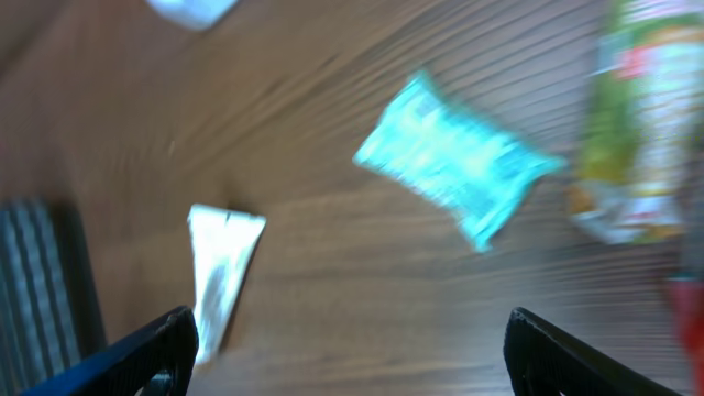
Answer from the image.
* **lateral correction for the teal packet:** right 6.0 cm
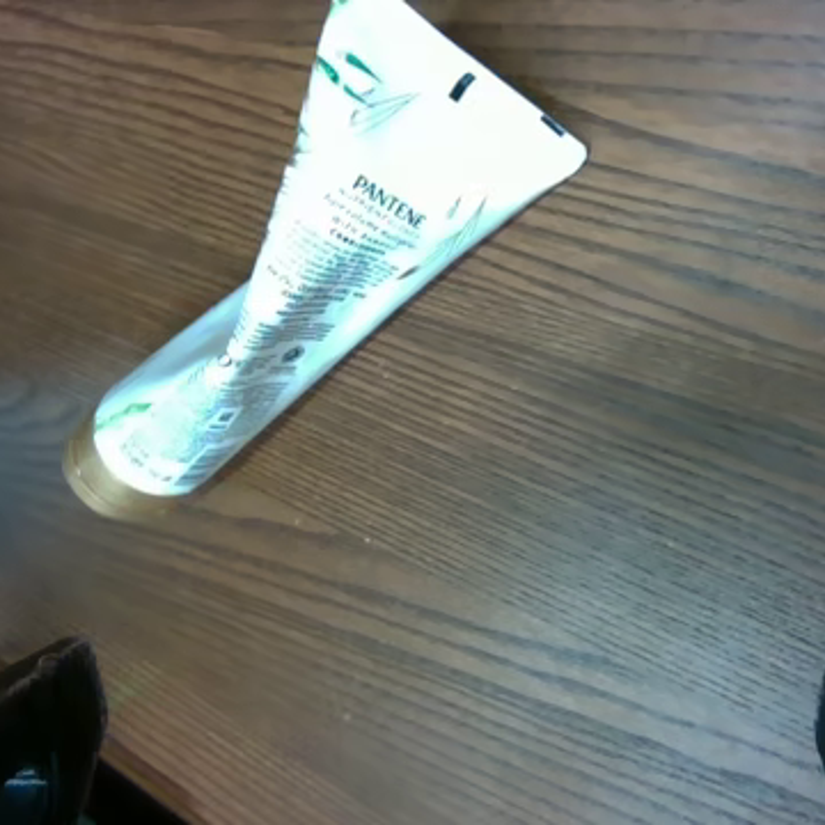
* **lateral correction for the tube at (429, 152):** left 0.8 cm
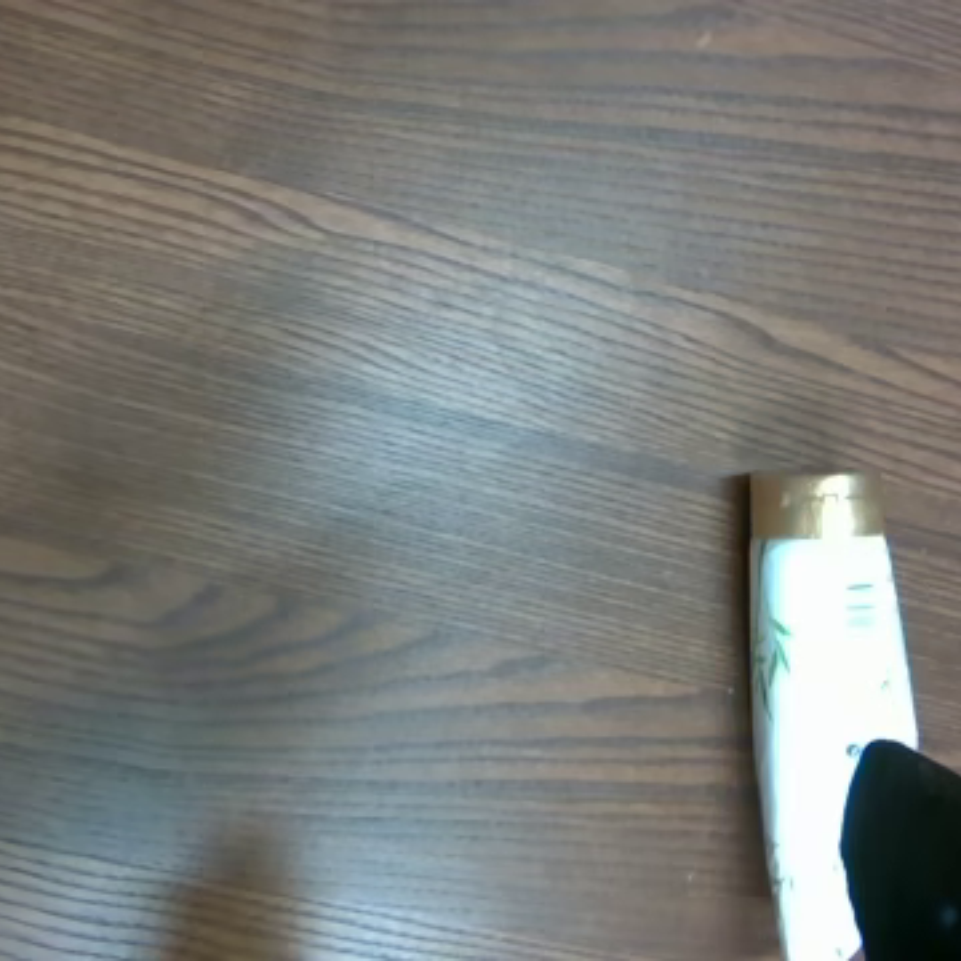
* **lateral correction for the white tube:** right 17.5 cm
